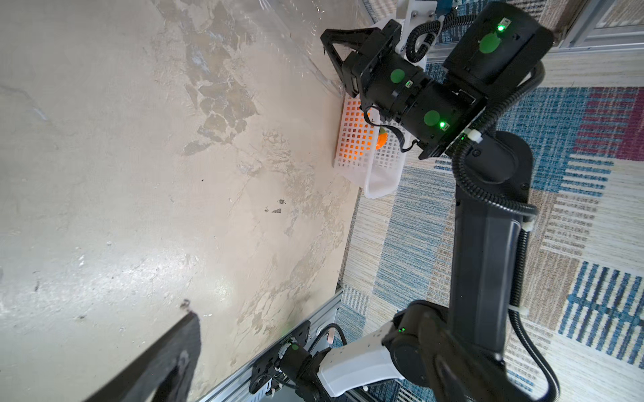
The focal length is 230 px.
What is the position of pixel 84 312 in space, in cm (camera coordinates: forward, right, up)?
(21.6, -21.8, -10.6)

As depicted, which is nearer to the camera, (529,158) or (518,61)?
(518,61)

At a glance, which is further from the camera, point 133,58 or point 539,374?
point 539,374

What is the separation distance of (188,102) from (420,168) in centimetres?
60.8

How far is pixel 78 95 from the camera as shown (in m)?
0.178

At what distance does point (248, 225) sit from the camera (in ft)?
1.179

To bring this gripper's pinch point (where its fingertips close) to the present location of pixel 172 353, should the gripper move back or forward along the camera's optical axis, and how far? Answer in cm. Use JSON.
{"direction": "back", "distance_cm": 2.4}

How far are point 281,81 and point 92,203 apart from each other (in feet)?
0.881

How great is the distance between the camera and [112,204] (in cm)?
21.4

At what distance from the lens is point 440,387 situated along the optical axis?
0.277ft

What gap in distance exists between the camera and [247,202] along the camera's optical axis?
34.7 centimetres

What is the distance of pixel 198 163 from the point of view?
0.271 metres

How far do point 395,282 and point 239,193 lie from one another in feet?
1.896

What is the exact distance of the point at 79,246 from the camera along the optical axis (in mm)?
201

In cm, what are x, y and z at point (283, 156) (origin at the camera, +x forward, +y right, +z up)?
(38.9, -4.9, 6.2)

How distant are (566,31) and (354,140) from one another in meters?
0.471

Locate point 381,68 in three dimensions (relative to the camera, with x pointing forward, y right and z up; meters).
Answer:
(0.257, 0.080, 0.136)

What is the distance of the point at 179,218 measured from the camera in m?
0.268

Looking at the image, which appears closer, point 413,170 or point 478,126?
point 478,126

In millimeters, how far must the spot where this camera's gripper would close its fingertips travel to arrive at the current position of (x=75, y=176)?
229

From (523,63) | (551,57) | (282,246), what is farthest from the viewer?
(551,57)

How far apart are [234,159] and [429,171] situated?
55.2cm

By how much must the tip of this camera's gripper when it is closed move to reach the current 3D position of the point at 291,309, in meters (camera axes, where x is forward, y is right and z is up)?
(0.439, -0.047, -0.205)

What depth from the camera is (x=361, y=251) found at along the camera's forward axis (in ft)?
2.503

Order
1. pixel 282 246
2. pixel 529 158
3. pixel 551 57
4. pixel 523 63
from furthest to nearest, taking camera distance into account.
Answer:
pixel 551 57, pixel 282 246, pixel 529 158, pixel 523 63

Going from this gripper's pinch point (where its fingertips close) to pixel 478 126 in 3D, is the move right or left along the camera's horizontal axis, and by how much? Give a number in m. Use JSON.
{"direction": "right", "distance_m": 0.163}

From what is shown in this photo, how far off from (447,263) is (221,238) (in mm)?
593
